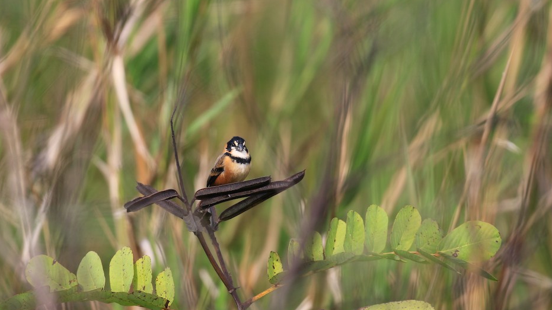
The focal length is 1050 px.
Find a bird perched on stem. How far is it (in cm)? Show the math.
Location: (230, 163)
Edge pixels: (215, 185), (246, 143)
Size in the image = sqrt((246 - 215)^2 + (185 - 143)^2) = 52 px
Physical size ≈ 6.9 cm
Distance = focal length * physical size / size in the image = 1050 * 6.9 / 52 = 139.3 cm
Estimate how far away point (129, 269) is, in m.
1.20
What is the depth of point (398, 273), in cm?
181.3
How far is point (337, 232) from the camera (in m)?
1.20
